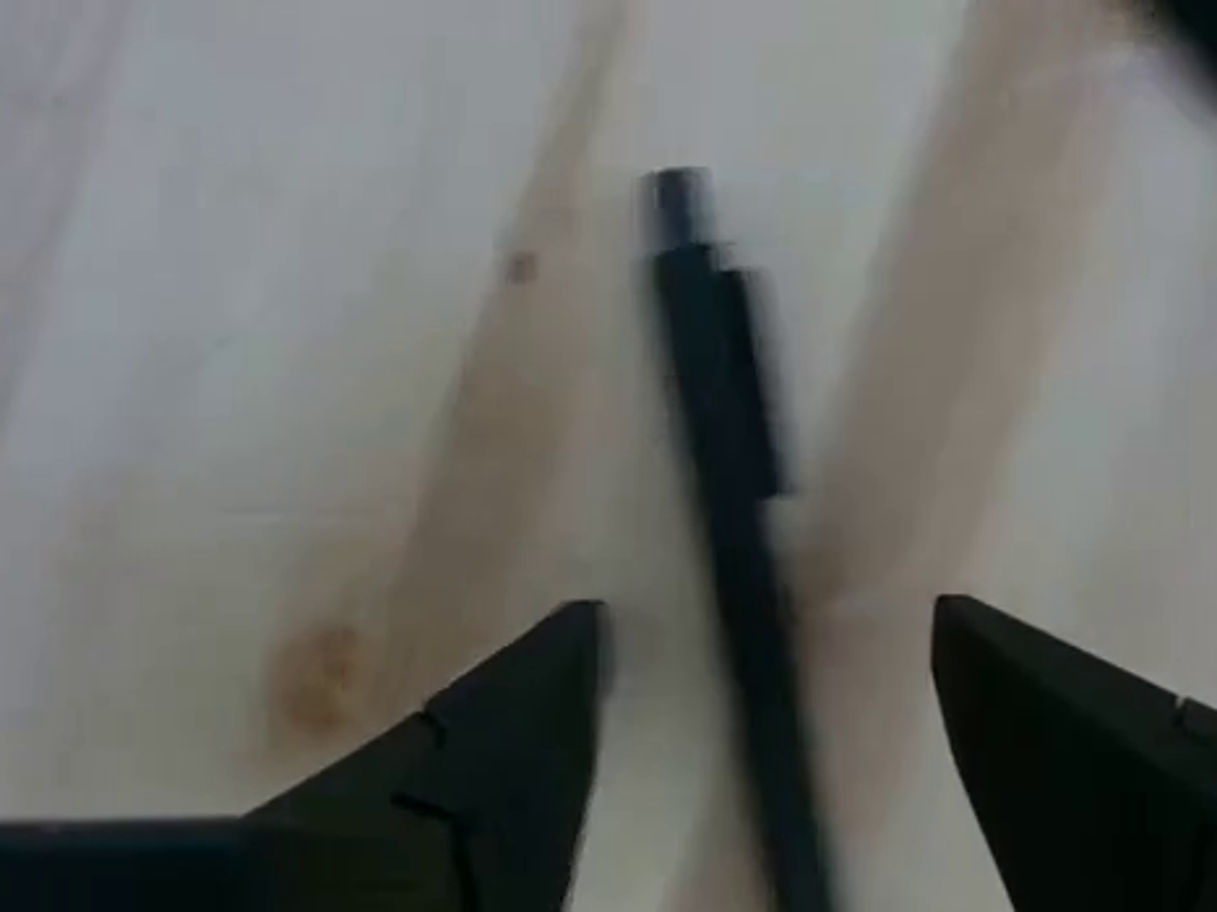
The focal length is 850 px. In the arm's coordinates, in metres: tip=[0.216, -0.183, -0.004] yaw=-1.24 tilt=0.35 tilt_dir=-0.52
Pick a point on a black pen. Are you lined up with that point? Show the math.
Black pen: at (728, 525)
Going straight down, the gripper lands at: (755, 620)
Offset right in the picture ≈ -0.003 m
Offset up in the picture ≈ 0.013 m
Picture right, in the arm's axes = (cos(yaw), sin(yaw)) = (cos(-1.24), sin(-1.24)) = (0.325, -0.946)
Picture up, in the arm's axes = (-sin(yaw), cos(yaw)) = (0.946, 0.325)
Move = offset right × picture right + offset up × picture up = -0.003 × (0.325, -0.946) + 0.013 × (0.946, 0.325) = (0.011, 0.007) m
Goal = tip + move = (0.216, -0.183) + (0.011, 0.007) = (0.227, -0.176) m
Length of the move = √(0.011² + 0.007²) = 0.013 m
Lined up (within 0.02 m)? 0.013 < 0.02, so yes
